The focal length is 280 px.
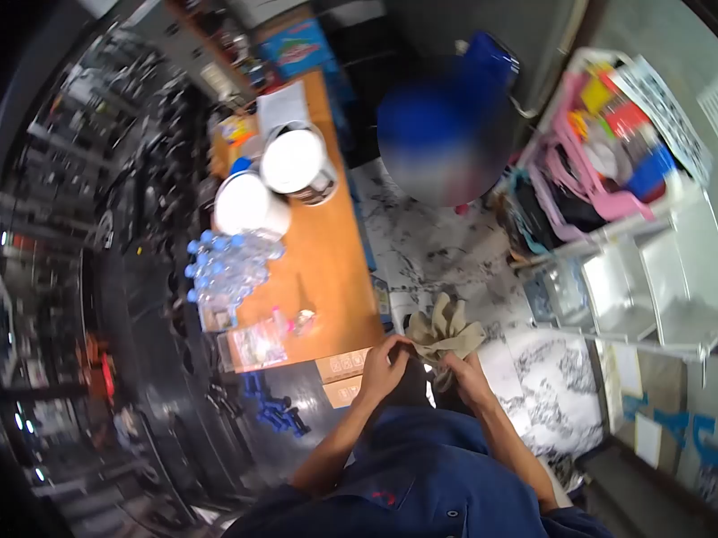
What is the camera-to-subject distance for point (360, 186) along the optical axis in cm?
177.2

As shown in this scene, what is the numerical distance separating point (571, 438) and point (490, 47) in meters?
2.534

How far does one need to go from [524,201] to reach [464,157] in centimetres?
66.7

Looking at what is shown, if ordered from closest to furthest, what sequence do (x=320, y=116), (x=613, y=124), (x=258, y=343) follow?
(x=613, y=124) < (x=258, y=343) < (x=320, y=116)

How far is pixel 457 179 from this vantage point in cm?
155.3

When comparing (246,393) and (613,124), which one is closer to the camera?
(613,124)

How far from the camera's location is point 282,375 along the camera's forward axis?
1817 mm

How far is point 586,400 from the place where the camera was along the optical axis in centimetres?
127.0

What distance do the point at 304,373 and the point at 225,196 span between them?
1.388m

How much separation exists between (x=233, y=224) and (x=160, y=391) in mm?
2783

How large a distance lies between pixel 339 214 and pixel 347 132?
1.199m

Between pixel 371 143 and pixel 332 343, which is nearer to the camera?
pixel 332 343

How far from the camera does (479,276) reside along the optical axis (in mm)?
1532

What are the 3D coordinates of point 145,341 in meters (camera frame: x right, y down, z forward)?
(-2.331, 0.748, 2.243)

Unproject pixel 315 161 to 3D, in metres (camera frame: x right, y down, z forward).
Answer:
(-0.130, -0.302, 0.739)

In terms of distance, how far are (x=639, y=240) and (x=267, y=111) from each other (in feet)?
4.782

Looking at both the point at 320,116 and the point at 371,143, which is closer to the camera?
the point at 320,116

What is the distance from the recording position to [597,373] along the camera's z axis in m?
1.232

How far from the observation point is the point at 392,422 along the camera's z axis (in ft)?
1.806

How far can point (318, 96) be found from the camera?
1.043 meters

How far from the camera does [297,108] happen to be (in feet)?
3.479

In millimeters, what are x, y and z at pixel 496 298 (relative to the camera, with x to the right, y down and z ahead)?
(799, 171, 1471)

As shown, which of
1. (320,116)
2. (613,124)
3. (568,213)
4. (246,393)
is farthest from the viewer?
(246,393)
